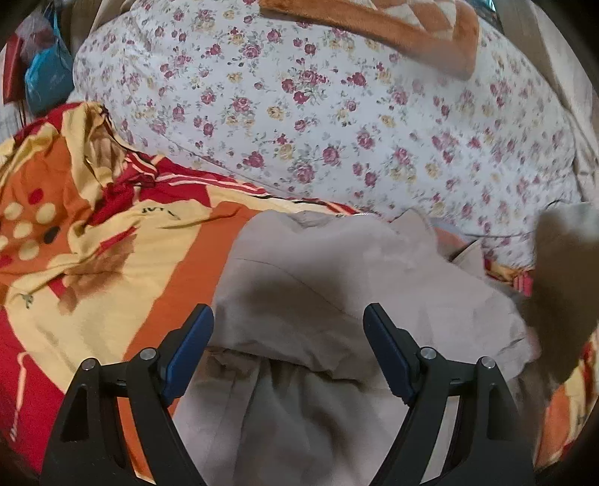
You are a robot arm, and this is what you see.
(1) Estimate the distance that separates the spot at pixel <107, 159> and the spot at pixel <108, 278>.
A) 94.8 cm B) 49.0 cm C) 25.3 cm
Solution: C
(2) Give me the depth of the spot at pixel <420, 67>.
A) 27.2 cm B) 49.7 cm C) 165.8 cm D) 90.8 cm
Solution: A
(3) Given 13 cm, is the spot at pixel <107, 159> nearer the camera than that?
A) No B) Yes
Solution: A
